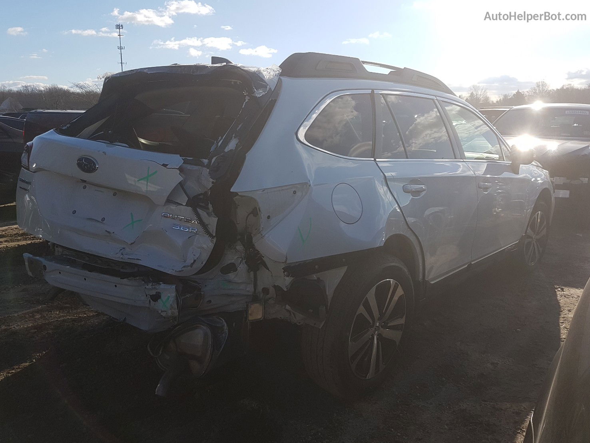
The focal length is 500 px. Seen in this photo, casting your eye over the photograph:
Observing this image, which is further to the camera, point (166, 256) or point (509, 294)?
point (509, 294)

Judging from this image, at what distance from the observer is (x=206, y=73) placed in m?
2.63

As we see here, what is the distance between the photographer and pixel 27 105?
2330 inches

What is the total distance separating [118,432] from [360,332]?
1361 mm

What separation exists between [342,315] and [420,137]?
151 cm

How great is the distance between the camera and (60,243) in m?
2.69

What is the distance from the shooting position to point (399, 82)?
11.6 ft

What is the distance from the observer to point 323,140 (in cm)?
266

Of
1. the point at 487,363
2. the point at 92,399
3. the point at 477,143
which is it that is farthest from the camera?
the point at 477,143

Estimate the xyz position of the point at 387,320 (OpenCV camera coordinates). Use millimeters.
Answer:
(552, 591, 2962)

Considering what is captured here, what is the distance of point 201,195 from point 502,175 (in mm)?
2947

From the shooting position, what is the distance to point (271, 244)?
228cm

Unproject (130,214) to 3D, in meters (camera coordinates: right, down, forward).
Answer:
(-0.82, -0.04, 2.48)

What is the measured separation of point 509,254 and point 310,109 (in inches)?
117

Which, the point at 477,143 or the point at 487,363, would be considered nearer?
the point at 487,363

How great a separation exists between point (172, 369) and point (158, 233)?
0.67m

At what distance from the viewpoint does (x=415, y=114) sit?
3.48 m

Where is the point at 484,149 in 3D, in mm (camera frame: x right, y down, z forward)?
(1646, -629, 4293)

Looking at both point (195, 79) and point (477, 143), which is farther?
point (477, 143)

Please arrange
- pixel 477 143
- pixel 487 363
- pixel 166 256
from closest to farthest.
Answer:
1. pixel 166 256
2. pixel 487 363
3. pixel 477 143

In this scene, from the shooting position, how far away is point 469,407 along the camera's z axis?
9.43 ft

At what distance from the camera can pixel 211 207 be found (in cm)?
228

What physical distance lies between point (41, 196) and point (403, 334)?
2.31 metres
